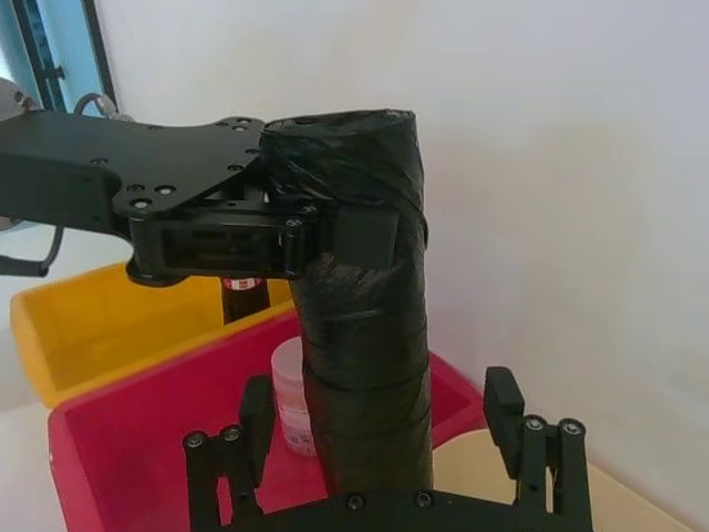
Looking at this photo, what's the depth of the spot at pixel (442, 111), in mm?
The camera is 304 millimeters from the spot at pixel (442, 111).

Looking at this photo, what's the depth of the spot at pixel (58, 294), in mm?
The camera is 472 millimeters from the spot at pixel (58, 294).

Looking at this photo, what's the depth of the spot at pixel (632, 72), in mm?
The camera is 211 millimeters from the spot at pixel (632, 72).

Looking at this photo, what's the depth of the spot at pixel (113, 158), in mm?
The camera is 160 millimeters from the spot at pixel (113, 158).

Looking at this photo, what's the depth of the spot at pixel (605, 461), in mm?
The camera is 285 millimeters from the spot at pixel (605, 461).

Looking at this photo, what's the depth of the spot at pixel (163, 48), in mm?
The camera is 620 millimeters from the spot at pixel (163, 48).

